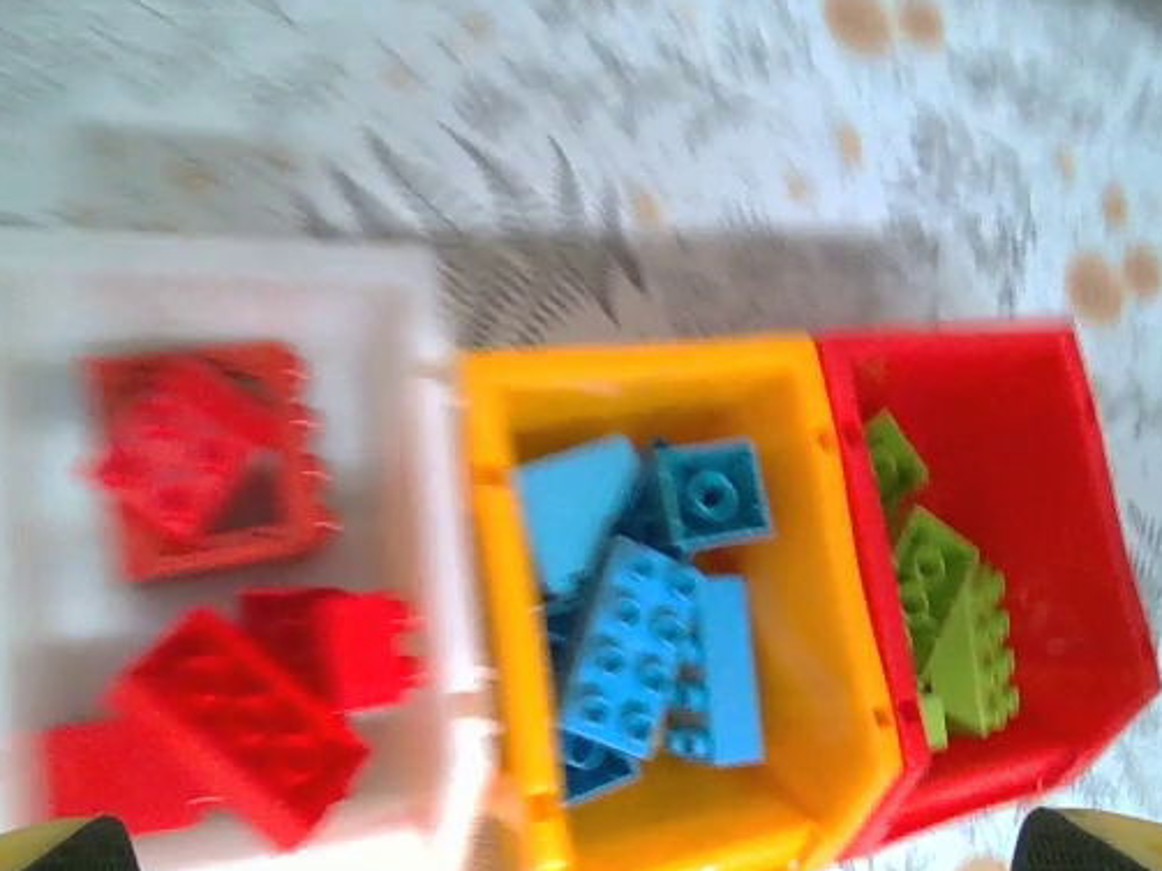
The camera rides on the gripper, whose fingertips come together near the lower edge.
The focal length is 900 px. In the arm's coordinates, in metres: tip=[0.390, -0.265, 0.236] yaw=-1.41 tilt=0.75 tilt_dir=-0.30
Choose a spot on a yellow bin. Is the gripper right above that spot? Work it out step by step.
Yellow bin: at (641, 366)
Going straight down, the gripper lands at: (335, 772)
Offset right in the image ≈ 0.078 m
Offset up in the image ≈ 0.115 m
Image right, in the arm's axes = (cos(yaw), sin(yaw)) = (cos(-1.41), sin(-1.41)) = (0.160, -0.987)
Image up, in the arm's axes = (-sin(yaw), cos(yaw)) = (0.987, 0.160)
Move = offset right × image right + offset up × image up = 0.078 × (0.160, -0.987) + 0.115 × (0.987, 0.160) = (0.126, -0.059) m
Goal = tip + move = (0.390, -0.265) + (0.126, -0.059) = (0.516, -0.324) m
Length of the move = √(0.126² + (-0.059)²) = 0.139 m
Lined up (within 0.02 m)? 0.139 ≥ 0.02, so no
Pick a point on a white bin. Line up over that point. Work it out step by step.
White bin: at (202, 271)
Going straight down, the gripper lands at: (335, 772)
Offset right in the image ≈ -0.042 m
Offset up in the image ≈ 0.126 m
Image right, in the arm's axes = (cos(yaw), sin(yaw)) = (cos(-1.41), sin(-1.41)) = (0.160, -0.987)
Image up, in the arm's axes = (-sin(yaw), cos(yaw)) = (0.987, 0.160)
Move = offset right × image right + offset up × image up = -0.042 × (0.160, -0.987) + 0.126 × (0.987, 0.160) = (0.118, 0.062) m
Goal = tip + move = (0.390, -0.265) + (0.118, 0.062) = (0.508, -0.203) m
Length of the move = √(0.118² + 0.062²) = 0.133 m
Lined up to begin with (within 0.02 m)? 0.133 ≥ 0.02, so no
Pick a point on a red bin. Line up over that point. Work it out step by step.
Red bin: at (987, 366)
Going straight down, the gripper lands at: (335, 772)
Offset right in the image ≈ 0.226 m
Offset up in the image ≈ 0.139 m
Image right, in the arm's axes = (cos(yaw), sin(yaw)) = (cos(-1.41), sin(-1.41)) = (0.160, -0.987)
Image up, in the arm's axes = (-sin(yaw), cos(yaw)) = (0.987, 0.160)
Move = offset right × image right + offset up × image up = 0.226 × (0.160, -0.987) + 0.139 × (0.987, 0.160) = (0.173, -0.201) m
Goal = tip + move = (0.390, -0.265) + (0.173, -0.201) = (0.563, -0.466) m
Length of the move = √(0.173² + (-0.201)²) = 0.265 m
Lined up to begin with (within 0.02 m)? 0.265 ≥ 0.02, so no
